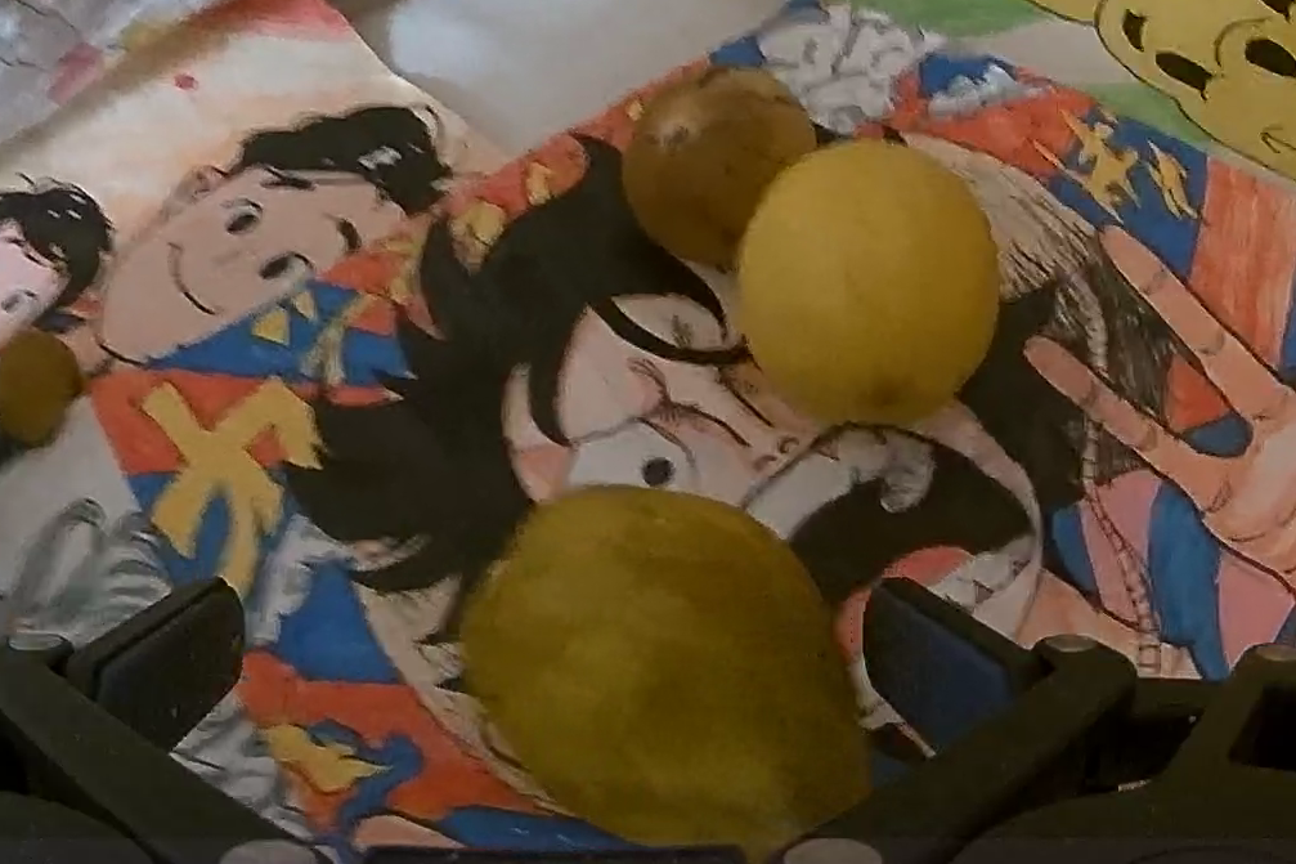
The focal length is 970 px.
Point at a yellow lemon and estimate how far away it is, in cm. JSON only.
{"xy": [866, 273], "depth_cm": 17.5}
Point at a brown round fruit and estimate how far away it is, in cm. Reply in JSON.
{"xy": [709, 144], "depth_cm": 21.4}
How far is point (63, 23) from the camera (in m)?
0.265
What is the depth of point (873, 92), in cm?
26.9
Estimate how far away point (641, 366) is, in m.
0.221
